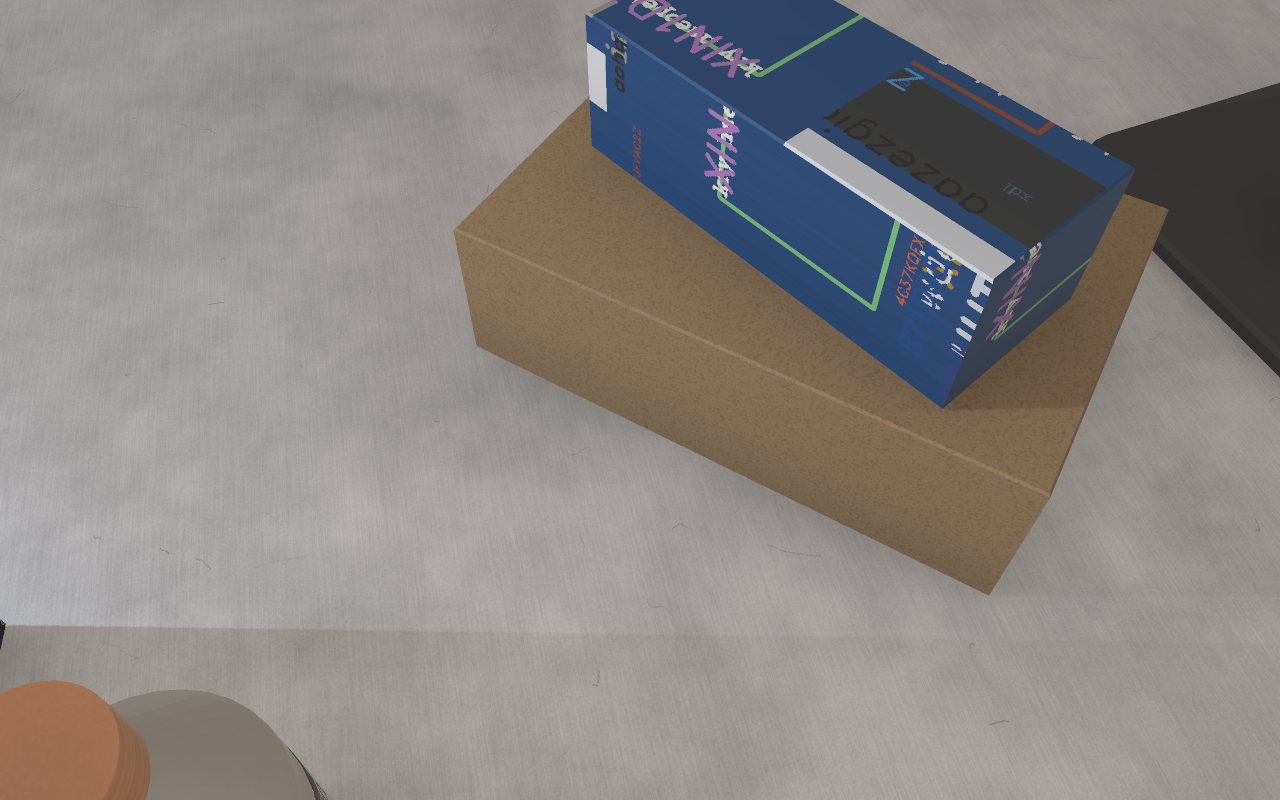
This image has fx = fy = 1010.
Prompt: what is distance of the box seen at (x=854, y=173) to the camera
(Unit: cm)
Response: 29.0

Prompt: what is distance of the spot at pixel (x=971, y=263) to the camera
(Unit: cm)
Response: 26.9

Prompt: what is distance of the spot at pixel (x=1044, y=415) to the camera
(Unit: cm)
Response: 30.9

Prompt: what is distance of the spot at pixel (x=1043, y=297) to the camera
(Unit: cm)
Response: 31.1

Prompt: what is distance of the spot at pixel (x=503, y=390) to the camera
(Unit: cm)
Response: 39.8

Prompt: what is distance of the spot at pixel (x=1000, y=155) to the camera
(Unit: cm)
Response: 29.5

